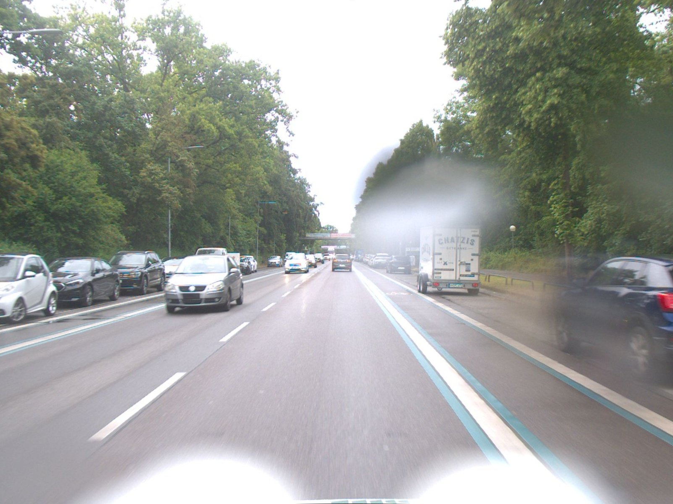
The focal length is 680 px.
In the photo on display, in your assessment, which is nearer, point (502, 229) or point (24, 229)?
point (24, 229)

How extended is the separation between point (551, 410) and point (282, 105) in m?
49.0

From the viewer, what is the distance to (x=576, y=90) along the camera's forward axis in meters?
20.1

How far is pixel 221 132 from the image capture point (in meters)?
53.1

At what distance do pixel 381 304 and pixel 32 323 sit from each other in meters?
9.54

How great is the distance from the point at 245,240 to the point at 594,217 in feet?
165

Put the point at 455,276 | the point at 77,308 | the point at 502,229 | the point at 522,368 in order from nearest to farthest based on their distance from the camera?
1. the point at 522,368
2. the point at 77,308
3. the point at 455,276
4. the point at 502,229

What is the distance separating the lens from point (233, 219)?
70.2m

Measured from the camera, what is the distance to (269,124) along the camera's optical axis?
52.9 meters

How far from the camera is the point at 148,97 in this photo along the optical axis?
1787 inches

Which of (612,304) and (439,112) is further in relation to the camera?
(439,112)

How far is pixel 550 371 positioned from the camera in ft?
28.9

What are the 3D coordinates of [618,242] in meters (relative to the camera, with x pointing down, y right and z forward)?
(-0.36, 11.86, 28.34)

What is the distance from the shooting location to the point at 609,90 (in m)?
20.5

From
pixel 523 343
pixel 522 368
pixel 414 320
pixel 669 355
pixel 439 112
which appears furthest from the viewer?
pixel 439 112

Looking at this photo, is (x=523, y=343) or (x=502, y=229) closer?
(x=523, y=343)

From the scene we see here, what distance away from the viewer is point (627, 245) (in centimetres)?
2900

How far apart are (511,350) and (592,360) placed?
4.60 ft

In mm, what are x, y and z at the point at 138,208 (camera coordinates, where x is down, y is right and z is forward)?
(-2409, -11632, 40113)

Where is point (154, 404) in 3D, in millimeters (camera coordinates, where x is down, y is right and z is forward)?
(1406, -1764, 6620)

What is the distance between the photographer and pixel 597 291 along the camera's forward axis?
32.1 ft

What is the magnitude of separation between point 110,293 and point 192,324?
9.96m

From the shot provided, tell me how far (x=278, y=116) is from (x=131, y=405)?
48514 millimetres
